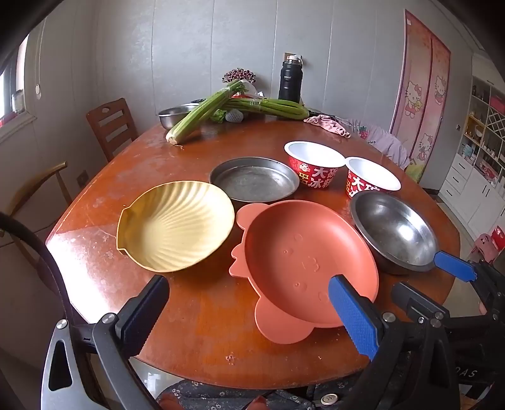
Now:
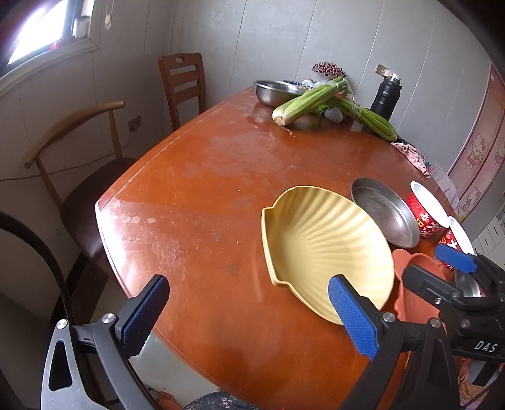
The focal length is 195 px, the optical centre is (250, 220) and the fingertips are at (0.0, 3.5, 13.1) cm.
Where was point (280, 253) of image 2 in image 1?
[137, 239]
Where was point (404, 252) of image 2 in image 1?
[258, 204]
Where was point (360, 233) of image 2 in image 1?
[205, 202]
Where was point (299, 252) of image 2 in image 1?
[154, 233]
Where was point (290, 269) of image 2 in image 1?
[142, 247]
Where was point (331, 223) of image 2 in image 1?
[181, 203]
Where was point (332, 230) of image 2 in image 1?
[182, 208]
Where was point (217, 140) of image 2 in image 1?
[120, 174]
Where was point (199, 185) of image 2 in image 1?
[102, 209]
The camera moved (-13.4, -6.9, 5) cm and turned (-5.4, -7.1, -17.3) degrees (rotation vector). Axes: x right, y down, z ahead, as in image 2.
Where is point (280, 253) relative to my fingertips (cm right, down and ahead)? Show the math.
In image 1: (137, 239)
Lens distortion: too large to triangulate
Depth: about 17.4 cm
Right of the camera = (x - centre x) * depth / focal length = (280 - 250) * 17.4 / 195 = 2.7 cm
Down from the camera = (y - centre y) * depth / focal length = (253 - 220) * 17.4 / 195 = 2.9 cm
From the fingertips = (right, down, depth) - fingertips = (2.7, 2.9, 17.4) - (0.0, 3.5, 13.1) = (2.7, -0.6, 4.3) cm
Between the fingers? no
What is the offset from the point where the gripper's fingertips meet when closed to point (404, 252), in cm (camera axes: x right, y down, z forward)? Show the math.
In image 1: (258, 204)
Lens distortion: too large to triangulate
Depth: about 17.2 cm
Right of the camera: about 17.9 cm
Down from the camera: about 3.7 cm
From the fingertips = (right, down, depth) - fingertips = (17.9, 3.7, 17.2) - (0.0, 3.5, 13.1) = (17.9, 0.2, 4.1) cm
Between the fingers? no
